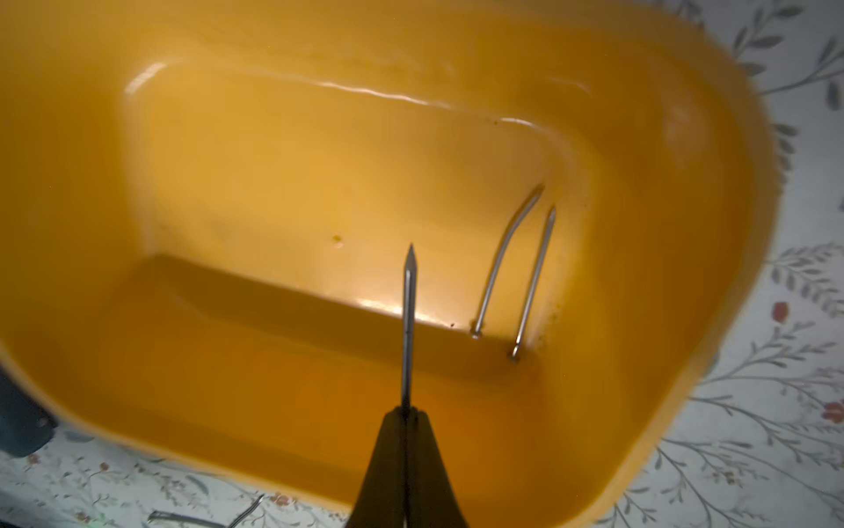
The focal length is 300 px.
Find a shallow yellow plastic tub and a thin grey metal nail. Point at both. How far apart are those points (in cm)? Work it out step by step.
Shallow yellow plastic tub: pixel (235, 149), depth: about 14.0 cm
Thin grey metal nail: pixel (552, 215), depth: about 12.8 cm
Difference in the image plane: about 14.8 cm
Depth difference = 14.0 - 12.8 = 1.2 cm
Total distance = sqrt(difference in the image plane^2 + depth difference^2) = sqrt(14.8^2 + 1.2^2) = 14.8 cm
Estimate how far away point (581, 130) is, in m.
0.113
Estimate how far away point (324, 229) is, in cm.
14.7
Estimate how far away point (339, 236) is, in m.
0.147
